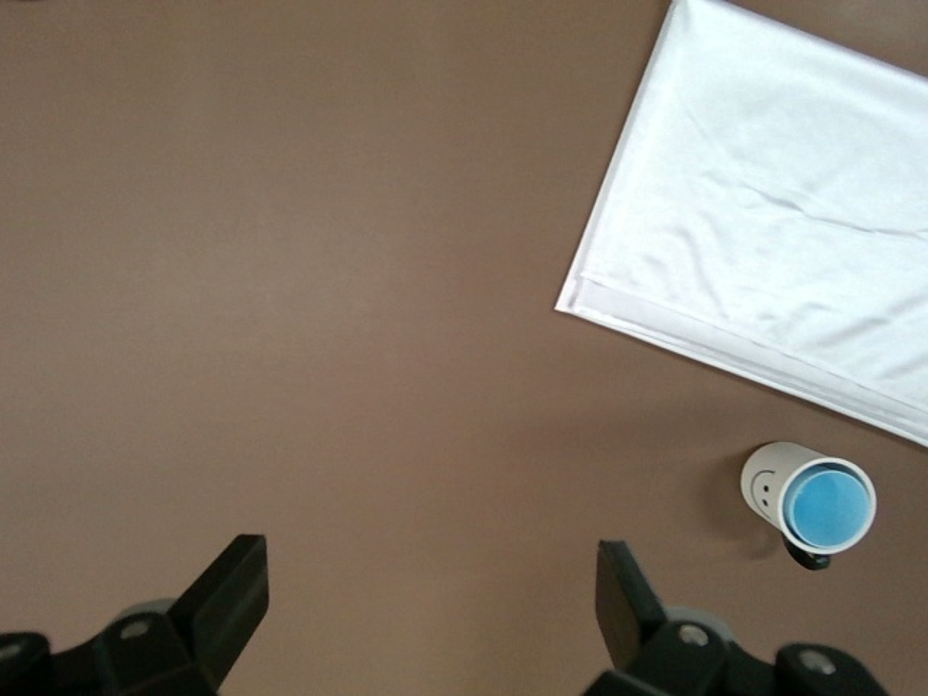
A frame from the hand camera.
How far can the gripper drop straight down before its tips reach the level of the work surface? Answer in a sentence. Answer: I'd estimate 44.4cm.
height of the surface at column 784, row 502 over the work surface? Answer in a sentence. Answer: Its height is 8.3cm.
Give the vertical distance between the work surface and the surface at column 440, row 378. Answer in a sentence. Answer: Its height is 0.0cm.
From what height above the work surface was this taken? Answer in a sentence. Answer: It's 60.4cm up.
